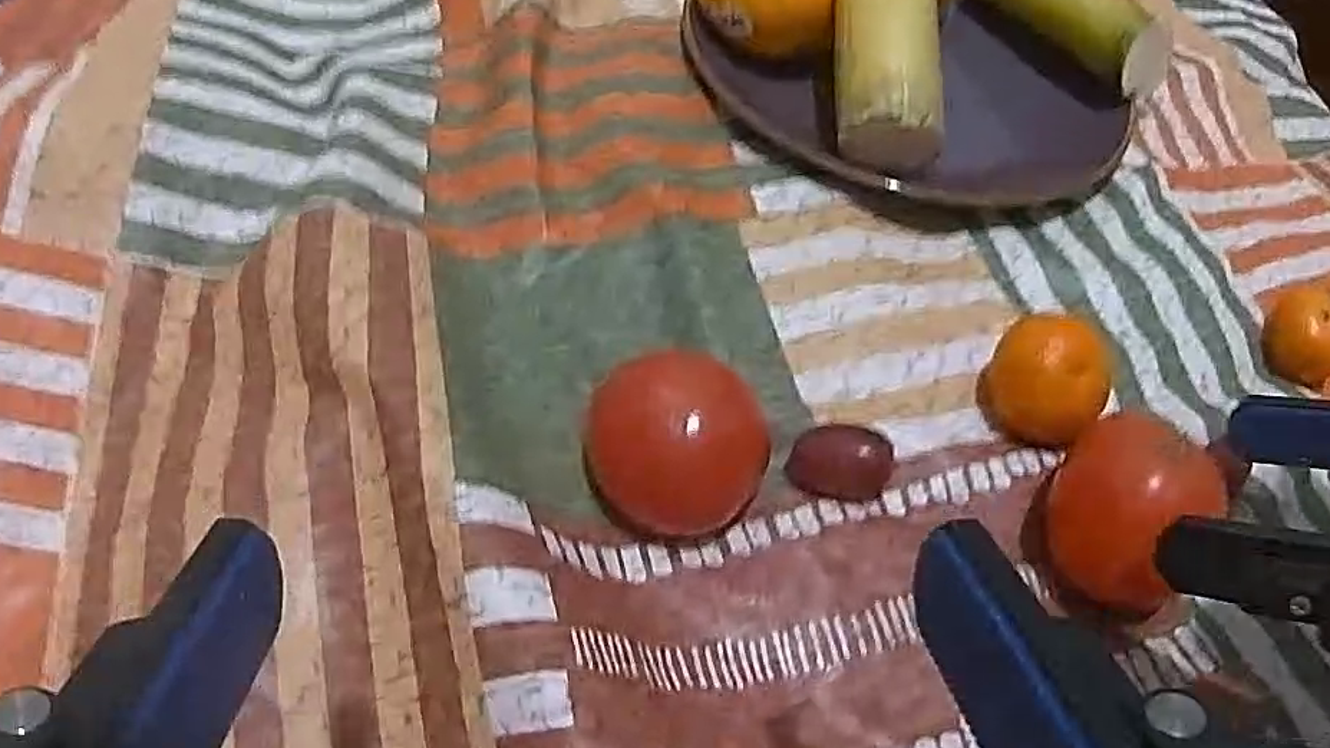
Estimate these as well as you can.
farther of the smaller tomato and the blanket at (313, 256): The blanket.
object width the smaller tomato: 0.045 meters.
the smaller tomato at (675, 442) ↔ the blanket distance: 0.116 meters.
